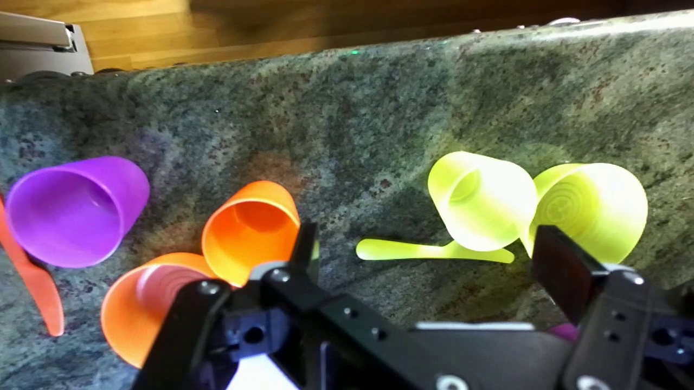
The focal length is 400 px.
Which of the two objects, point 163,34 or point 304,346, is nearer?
point 304,346

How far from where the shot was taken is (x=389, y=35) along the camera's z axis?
1.19 metres

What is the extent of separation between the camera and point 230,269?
1.066 ft

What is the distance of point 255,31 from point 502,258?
1009 millimetres

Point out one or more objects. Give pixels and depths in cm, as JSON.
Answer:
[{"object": "worktop", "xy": [347, 136], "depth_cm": 37.4}]

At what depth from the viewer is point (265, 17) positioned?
1145 mm

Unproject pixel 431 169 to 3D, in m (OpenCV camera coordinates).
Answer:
(0.080, -0.026, 0.386)

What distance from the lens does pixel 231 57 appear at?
1.17m

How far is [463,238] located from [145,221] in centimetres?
29.4

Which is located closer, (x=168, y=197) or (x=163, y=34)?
(x=168, y=197)

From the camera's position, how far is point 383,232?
40.9 centimetres

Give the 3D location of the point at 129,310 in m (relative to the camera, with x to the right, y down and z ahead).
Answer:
(-0.213, 0.109, 0.383)

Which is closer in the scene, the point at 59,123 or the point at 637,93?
the point at 59,123

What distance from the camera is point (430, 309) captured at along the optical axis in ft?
1.46

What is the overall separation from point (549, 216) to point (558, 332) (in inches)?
5.57

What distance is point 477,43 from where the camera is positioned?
36.2 cm

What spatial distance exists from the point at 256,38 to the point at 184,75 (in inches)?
35.50

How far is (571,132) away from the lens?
0.40m
